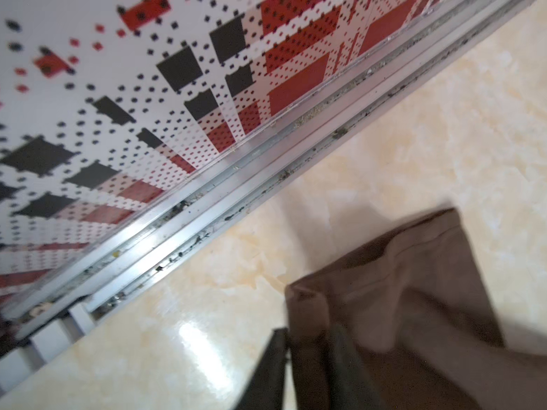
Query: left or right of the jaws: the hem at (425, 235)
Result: Right, no doubt.
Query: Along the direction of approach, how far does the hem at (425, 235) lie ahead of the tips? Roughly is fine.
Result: Approx. 4 inches.
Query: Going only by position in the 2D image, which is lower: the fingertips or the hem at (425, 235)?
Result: The fingertips are lower in the 2D image.
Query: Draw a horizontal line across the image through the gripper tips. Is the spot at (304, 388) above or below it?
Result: In the image, the spot at (304, 388) is below the gripper tips.
